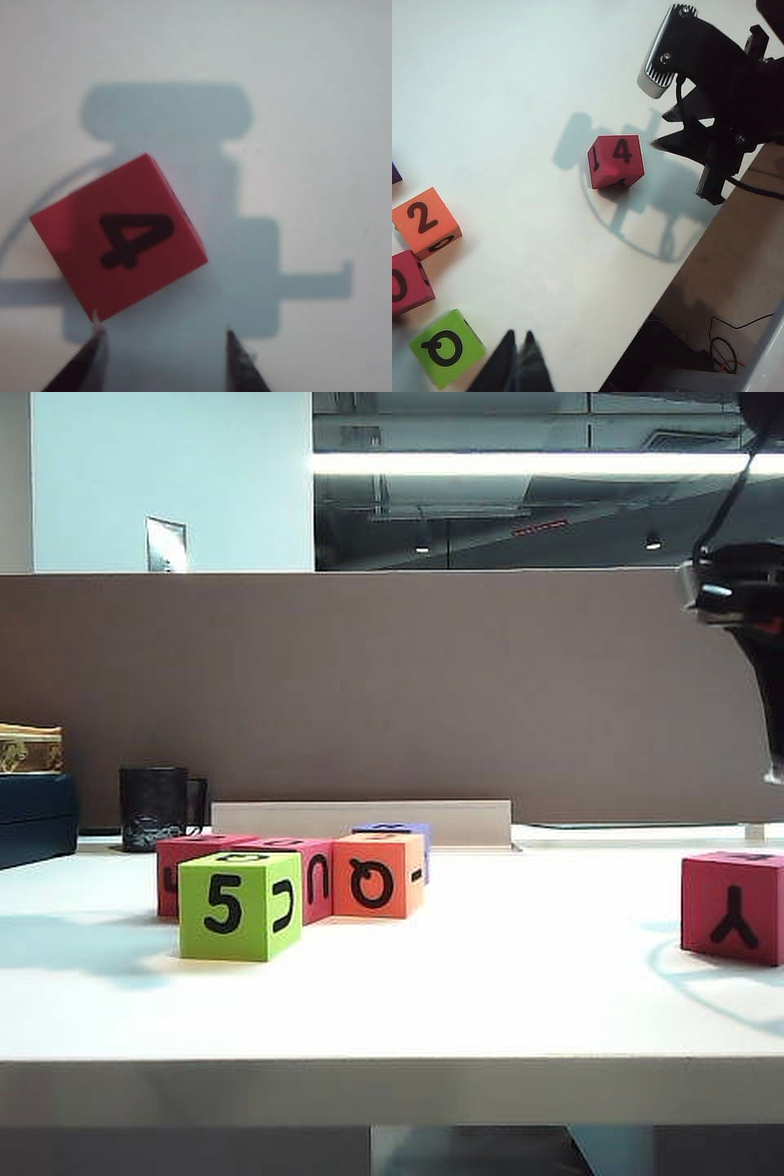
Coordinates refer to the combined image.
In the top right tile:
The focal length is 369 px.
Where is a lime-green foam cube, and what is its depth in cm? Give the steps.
Pixel: (448, 349)
Opposite edges: (430, 325), (464, 371)
Span in pixels = √((464 - 430)² + (371 - 325)²) = 57 px
Actual span ≈ 5.3 cm
Distance from the camera = focal length · actual span / span in pixels = 369 · 5.3 / 57 = 34.3 cm
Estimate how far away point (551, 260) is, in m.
0.43
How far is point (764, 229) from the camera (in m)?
1.36
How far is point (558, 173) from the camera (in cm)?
46.7
